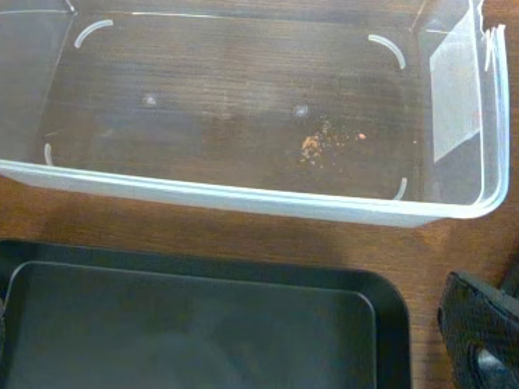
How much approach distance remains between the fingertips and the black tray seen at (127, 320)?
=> 145 mm in the pointing direction.
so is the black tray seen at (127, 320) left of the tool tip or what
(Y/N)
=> Y
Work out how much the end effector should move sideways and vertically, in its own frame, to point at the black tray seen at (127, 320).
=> The gripper should go 65 mm to the left and 167 mm down.
